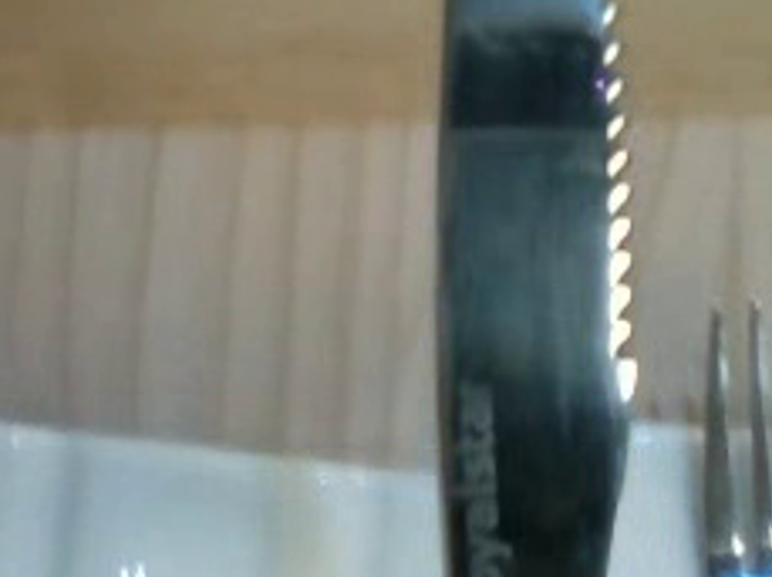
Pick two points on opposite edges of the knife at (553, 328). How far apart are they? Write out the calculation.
Physical span: about 1.4 cm
Opposite edges: (439, 328), (628, 328)
Span in pixels = 628 - 439 = 189 px
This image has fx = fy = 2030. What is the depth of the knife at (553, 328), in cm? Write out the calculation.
Distance from the camera = focal length * physical span / span in pixels = 2030 * 1.4 / 189 = 15.0 cm
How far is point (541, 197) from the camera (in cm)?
15.5
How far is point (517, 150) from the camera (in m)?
0.155
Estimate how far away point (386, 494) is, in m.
0.374
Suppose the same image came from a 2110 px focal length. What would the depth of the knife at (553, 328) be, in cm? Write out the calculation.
Distance from the camera = focal length * physical span / span in pixels = 2110 * 1.4 / 189 = 15.6 cm
